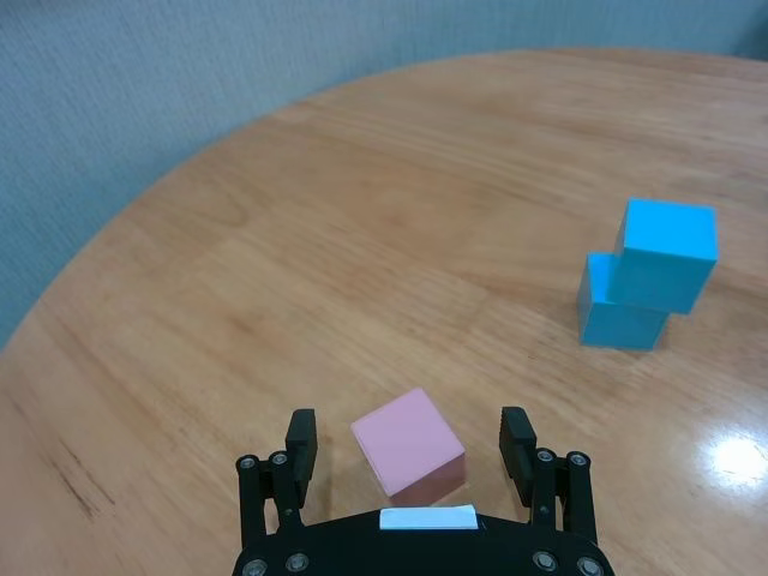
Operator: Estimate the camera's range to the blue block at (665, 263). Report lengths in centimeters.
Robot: 16.8 centimeters.
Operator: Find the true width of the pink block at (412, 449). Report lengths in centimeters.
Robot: 3.0 centimeters.
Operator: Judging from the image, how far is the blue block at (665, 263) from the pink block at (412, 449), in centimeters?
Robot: 11.2 centimeters.
